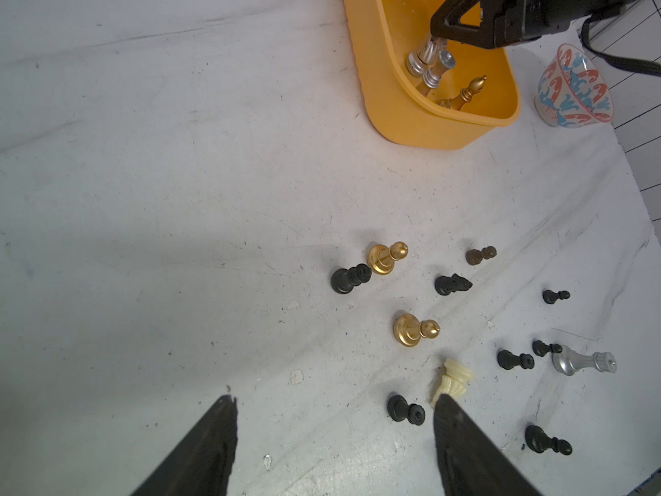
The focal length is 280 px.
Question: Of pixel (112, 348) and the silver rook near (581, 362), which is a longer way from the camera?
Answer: the silver rook near (581, 362)

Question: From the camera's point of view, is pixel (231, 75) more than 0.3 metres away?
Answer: no

